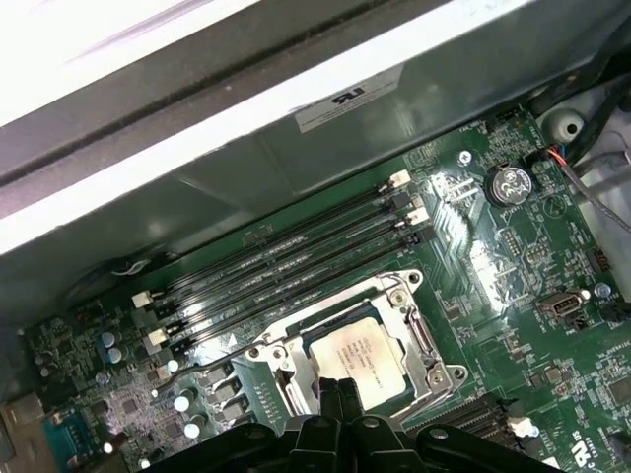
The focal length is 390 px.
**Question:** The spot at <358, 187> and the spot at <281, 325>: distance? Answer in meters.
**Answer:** 0.084 meters.

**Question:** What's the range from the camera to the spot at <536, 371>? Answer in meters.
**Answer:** 0.205 meters.

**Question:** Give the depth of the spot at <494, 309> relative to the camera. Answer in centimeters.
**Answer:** 20.6 centimeters.

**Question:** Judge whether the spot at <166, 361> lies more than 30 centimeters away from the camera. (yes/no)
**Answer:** No.

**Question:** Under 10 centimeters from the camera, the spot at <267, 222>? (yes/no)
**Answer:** No.

